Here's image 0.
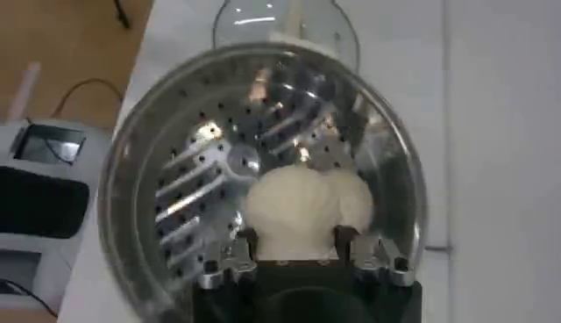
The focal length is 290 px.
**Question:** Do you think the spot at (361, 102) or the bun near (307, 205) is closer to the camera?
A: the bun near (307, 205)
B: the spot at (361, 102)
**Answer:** A: the bun near (307, 205)

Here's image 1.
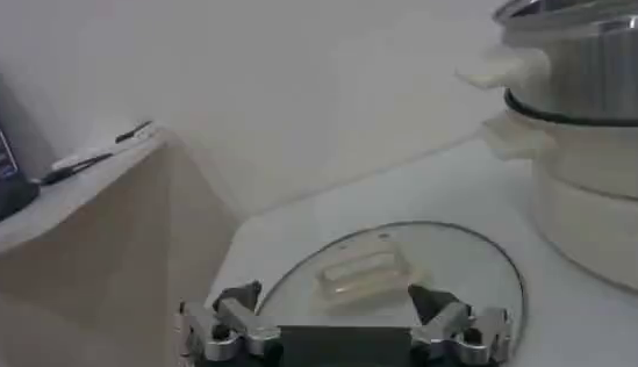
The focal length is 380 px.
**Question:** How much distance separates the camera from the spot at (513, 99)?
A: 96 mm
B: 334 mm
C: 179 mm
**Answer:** B: 334 mm

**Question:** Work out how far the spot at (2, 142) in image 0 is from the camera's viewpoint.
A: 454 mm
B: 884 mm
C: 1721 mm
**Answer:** B: 884 mm

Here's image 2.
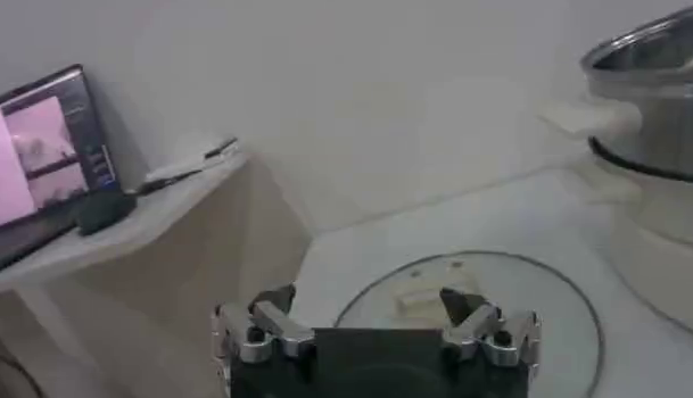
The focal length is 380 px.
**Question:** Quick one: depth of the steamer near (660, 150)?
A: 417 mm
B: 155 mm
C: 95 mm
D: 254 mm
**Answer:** D: 254 mm

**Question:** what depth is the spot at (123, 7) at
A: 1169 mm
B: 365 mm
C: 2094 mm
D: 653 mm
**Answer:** D: 653 mm

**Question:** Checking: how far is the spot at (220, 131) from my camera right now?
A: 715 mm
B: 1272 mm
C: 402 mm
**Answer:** A: 715 mm

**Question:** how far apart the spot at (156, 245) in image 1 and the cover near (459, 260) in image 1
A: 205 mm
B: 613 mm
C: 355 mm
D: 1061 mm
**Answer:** B: 613 mm

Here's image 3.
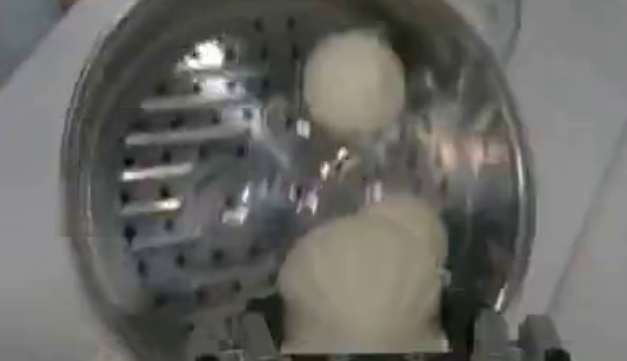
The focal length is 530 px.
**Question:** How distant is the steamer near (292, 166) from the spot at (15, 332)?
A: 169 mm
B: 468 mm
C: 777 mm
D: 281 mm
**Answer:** D: 281 mm

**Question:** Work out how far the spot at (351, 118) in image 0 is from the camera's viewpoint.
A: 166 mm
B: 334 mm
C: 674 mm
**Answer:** B: 334 mm

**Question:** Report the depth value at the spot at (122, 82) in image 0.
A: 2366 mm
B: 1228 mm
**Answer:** B: 1228 mm

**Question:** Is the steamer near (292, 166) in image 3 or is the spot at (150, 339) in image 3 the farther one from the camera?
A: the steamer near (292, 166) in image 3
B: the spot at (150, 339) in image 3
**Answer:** A: the steamer near (292, 166) in image 3

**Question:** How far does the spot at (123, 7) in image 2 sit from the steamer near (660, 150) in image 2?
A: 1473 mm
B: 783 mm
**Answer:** B: 783 mm

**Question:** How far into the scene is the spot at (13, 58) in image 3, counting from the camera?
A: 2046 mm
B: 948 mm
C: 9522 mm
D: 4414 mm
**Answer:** B: 948 mm

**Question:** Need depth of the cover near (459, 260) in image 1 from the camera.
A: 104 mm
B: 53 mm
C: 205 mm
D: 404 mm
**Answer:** D: 404 mm

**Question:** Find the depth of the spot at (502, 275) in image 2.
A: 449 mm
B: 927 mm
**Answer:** A: 449 mm

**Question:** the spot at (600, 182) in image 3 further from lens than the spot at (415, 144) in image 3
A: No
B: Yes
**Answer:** B: Yes

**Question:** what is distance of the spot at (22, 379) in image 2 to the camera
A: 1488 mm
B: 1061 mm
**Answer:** B: 1061 mm

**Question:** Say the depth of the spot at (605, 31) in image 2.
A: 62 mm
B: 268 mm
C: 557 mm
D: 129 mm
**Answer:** C: 557 mm

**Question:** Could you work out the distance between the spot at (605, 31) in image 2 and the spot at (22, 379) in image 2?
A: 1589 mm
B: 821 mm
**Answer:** A: 1589 mm

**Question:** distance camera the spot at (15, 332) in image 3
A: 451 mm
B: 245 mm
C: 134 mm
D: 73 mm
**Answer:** A: 451 mm

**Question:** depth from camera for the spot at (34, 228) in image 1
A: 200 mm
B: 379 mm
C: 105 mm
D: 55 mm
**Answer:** B: 379 mm

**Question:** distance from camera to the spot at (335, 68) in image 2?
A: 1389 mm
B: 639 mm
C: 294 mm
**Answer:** B: 639 mm

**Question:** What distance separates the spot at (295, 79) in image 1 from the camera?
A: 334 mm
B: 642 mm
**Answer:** B: 642 mm

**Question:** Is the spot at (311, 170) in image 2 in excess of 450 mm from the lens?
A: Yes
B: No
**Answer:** A: Yes

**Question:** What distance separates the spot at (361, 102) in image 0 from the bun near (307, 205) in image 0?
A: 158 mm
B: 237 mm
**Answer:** A: 158 mm

